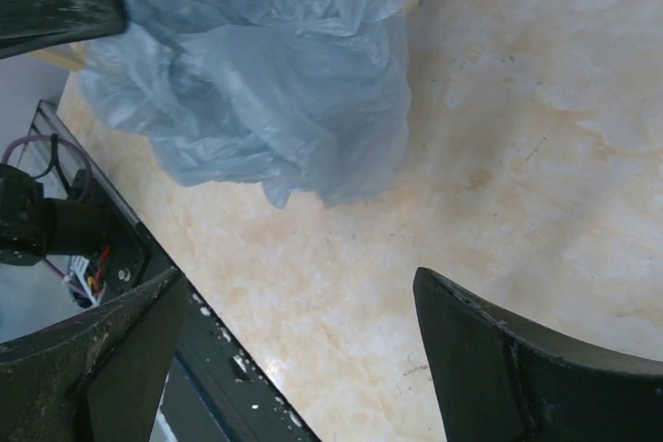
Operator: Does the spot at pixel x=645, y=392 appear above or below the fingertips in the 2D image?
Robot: Below
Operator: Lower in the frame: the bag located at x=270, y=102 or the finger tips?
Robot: The finger tips
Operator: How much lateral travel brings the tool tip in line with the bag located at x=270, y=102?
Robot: Left by 0.010 metres
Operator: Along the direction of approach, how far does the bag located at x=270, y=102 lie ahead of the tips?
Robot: 0.044 metres
